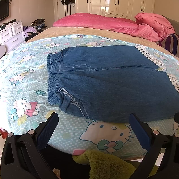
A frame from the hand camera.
The Euclidean distance from the surface at (115,91) to the cartoon sheet at (24,81) measures 296 millimetres.
In this photo, of the surface at (40,62) and the cartoon sheet at (24,81), the one closer to the camera is the cartoon sheet at (24,81).
The segment joining the surface at (34,96) and the surface at (40,62) has a length of 190 millimetres.
Of the surface at (82,50) and the surface at (34,96), the one with the larger depth is the surface at (82,50).
